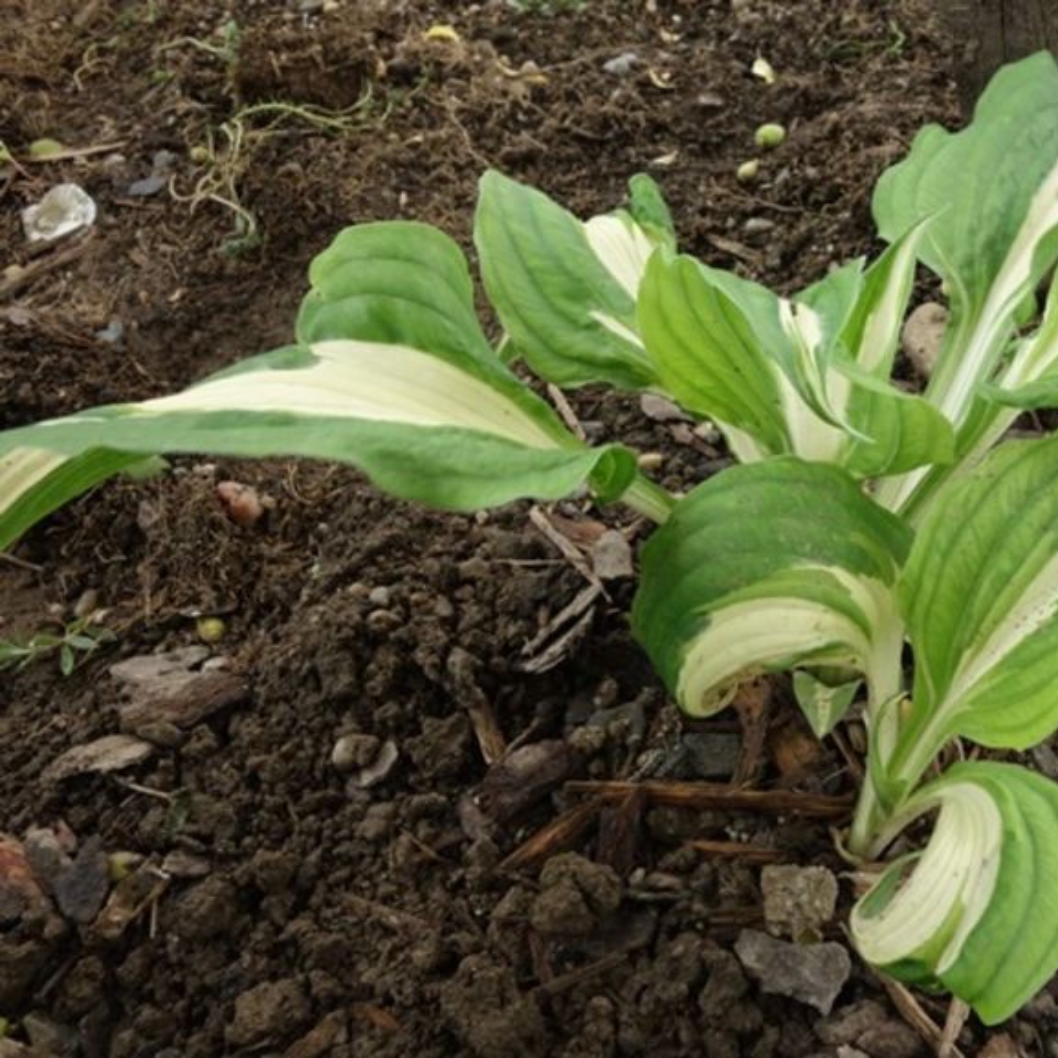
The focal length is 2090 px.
Q1. Camera-to-variegated hosta leaf at column 991, row 220 range, in cm?
A1. ~65.2 cm

Q2. Camera-to-rock at column 175, row 690 range, in cm?
A2. ~67.0 cm

Q3. Camera-to-wood chip at column 719, row 798 range, in cm?
A3. ~62.8 cm

Q4. Camera-to-stone in soil at column 794, row 969 range, in cm?
A4. ~59.2 cm

